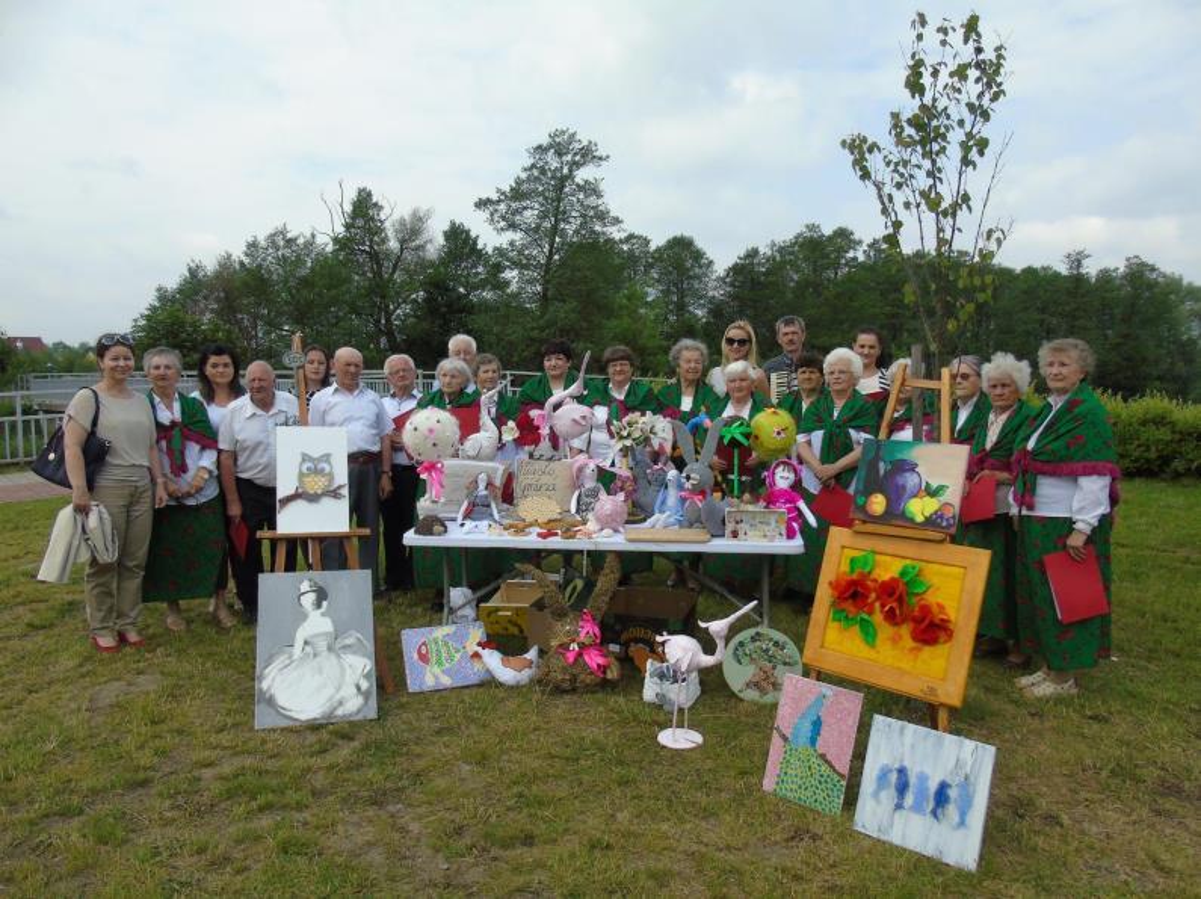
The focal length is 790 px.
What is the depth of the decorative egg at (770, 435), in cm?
412.9
